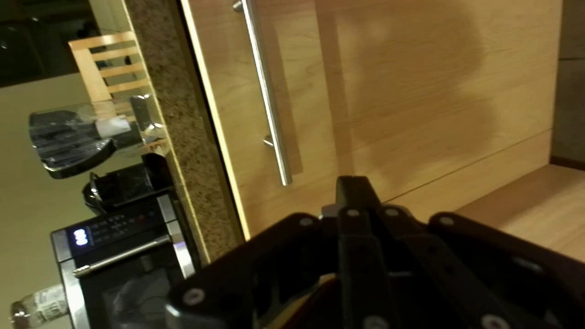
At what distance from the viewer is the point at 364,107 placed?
0.490 metres

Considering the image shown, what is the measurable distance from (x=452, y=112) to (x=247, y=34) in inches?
16.05

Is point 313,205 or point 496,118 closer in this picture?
point 313,205

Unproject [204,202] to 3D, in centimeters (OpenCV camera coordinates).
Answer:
(-10.3, 4.2, 38.4)

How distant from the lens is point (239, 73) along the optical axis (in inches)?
13.15

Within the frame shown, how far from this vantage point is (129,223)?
32.63 inches

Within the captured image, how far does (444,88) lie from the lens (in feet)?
1.825

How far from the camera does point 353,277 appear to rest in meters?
0.085

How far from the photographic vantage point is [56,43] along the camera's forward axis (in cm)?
379.5

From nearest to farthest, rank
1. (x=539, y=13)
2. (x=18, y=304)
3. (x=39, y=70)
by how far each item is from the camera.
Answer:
(x=539, y=13), (x=18, y=304), (x=39, y=70)

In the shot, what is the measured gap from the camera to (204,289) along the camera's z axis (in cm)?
8.8

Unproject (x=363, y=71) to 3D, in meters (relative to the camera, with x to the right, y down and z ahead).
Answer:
(0.097, -0.133, 0.474)

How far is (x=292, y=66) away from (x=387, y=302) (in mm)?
322

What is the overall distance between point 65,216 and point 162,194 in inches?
125.53

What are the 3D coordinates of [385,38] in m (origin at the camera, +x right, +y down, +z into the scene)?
(0.129, -0.182, 0.478)

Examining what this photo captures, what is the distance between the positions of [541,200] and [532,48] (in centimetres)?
28.9

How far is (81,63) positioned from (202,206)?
3.825ft

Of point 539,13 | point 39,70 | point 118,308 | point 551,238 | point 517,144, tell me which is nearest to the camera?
point 551,238

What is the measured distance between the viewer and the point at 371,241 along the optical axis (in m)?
0.102

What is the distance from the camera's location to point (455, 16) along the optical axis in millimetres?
530

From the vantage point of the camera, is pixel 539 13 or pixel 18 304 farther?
pixel 18 304

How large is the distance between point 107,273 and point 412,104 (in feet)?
2.455

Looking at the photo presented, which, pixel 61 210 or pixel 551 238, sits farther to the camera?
pixel 61 210
